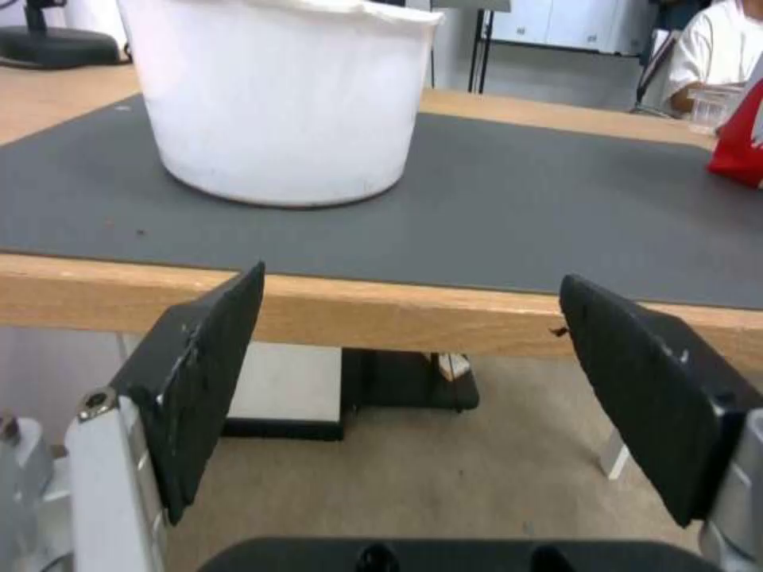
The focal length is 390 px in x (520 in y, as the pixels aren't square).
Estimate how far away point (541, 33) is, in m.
2.674
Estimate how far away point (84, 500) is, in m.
0.063
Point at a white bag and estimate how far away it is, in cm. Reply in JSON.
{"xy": [282, 102], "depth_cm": 21.7}
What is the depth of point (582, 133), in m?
0.545
